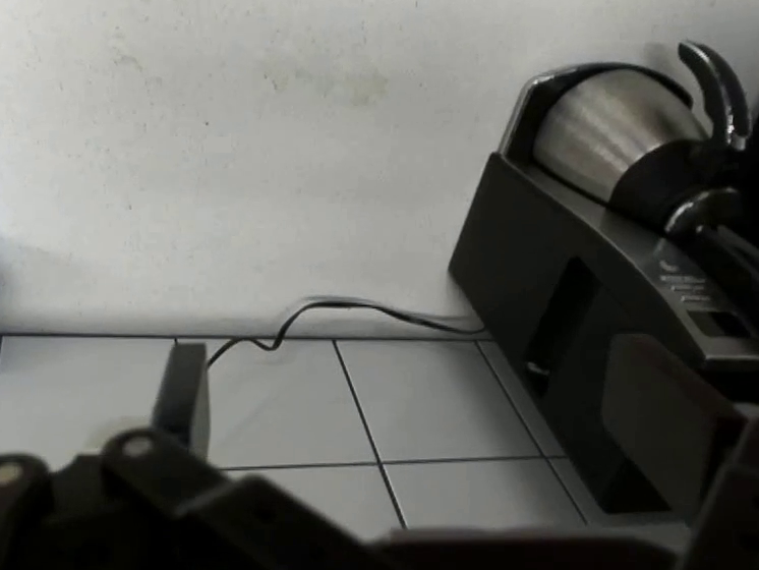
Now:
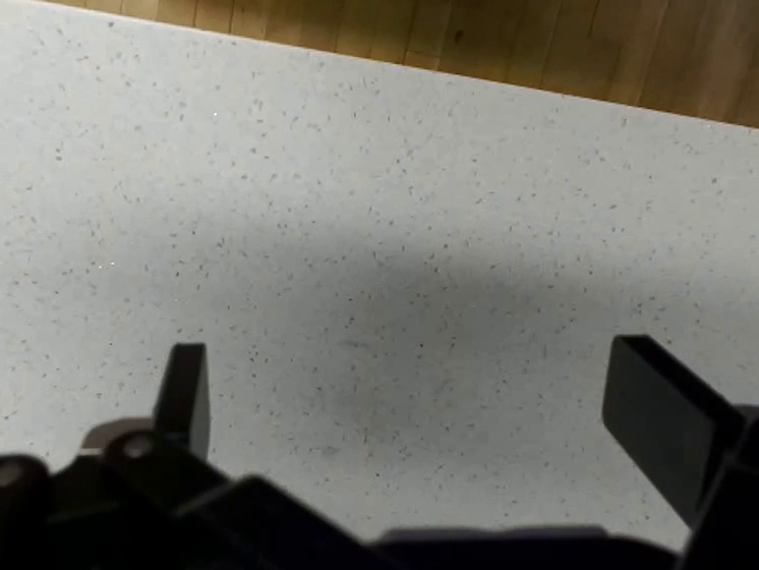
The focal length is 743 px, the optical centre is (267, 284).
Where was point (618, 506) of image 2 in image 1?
[346, 32]
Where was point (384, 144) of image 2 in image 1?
out of view
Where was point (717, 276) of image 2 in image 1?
out of view
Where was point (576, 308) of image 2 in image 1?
out of view
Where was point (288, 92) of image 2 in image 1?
out of view
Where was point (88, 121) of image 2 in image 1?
out of view
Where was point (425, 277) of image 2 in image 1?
out of view
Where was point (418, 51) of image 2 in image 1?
out of view
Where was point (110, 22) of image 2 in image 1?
out of view
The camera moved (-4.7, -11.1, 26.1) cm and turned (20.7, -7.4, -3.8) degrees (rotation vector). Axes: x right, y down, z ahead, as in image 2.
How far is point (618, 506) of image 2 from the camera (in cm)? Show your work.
Match in image 1: (346, 32)
Lens distortion: small
Without the rotation = (346, 32) rotated by (-20.7, 7.4, 3.8) degrees = (447, 316)
Shift in y = 316 − 506 = -190 px
Pixels from centre = 316 − 284 = 32 px
Depth = (focal length × move down − pixels from centre × move ahead) / shift = (743 × (-11.1) − 32 × 26.1) / (-190) = (-8247.3 − 835.2) / (-190) = -9082.5 / (-190) = 47.8 cm
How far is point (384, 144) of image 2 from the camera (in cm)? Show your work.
Match in image 1: out of view, so can't triangulate
Estimated depth ≈ 40.8 cm
